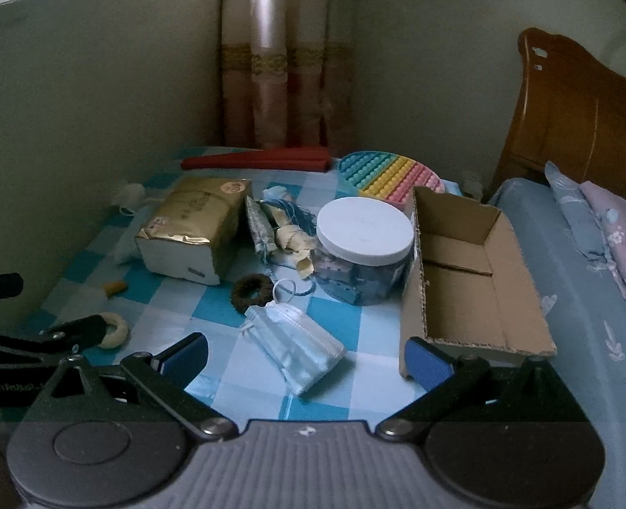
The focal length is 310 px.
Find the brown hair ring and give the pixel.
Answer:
(252, 291)

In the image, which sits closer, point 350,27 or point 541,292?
point 541,292

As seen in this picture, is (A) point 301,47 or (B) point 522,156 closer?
(A) point 301,47

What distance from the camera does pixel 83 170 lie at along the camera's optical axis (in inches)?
12.54

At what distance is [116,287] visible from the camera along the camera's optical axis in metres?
0.29

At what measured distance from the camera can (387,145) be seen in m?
1.15

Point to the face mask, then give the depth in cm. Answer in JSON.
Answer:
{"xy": [295, 347], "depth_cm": 23.3}

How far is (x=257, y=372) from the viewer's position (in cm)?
24.1

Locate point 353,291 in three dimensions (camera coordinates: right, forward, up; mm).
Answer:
(39, 295, -36)

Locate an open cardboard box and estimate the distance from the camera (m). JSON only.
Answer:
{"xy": [466, 277], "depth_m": 0.340}

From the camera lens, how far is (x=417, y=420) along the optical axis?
0.06 m

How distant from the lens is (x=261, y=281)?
30.4 cm

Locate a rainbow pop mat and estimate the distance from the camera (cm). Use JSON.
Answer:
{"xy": [390, 176], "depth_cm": 50.6}

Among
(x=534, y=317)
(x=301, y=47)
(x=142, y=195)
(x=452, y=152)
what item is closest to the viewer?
(x=534, y=317)

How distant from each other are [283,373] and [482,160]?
1198mm

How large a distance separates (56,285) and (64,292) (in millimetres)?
25

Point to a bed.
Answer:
(585, 314)

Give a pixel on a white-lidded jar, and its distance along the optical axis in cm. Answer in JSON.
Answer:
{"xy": [365, 250], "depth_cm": 26.4}

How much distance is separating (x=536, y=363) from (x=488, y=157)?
123.4cm

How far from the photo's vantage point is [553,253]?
60.8cm

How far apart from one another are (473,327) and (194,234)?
300 mm

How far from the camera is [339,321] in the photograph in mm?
288

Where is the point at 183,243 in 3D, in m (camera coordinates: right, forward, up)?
(-0.124, 0.276, 0.011)
